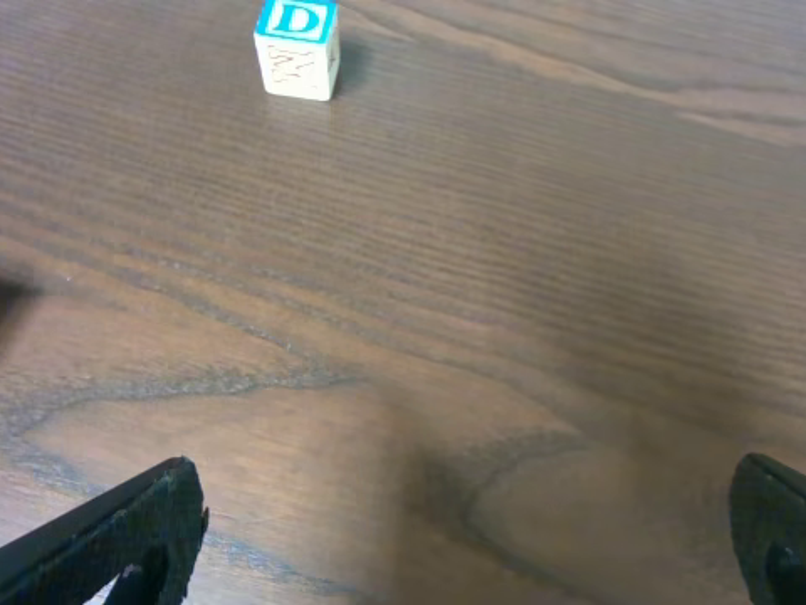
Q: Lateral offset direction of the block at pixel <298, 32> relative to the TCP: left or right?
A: left
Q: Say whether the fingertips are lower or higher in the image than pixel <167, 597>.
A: higher
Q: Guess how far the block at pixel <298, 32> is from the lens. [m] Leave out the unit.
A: 0.223
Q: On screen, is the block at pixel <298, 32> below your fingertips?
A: no
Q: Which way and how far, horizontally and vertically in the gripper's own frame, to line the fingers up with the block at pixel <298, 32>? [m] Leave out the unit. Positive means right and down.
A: (-0.067, -0.079)
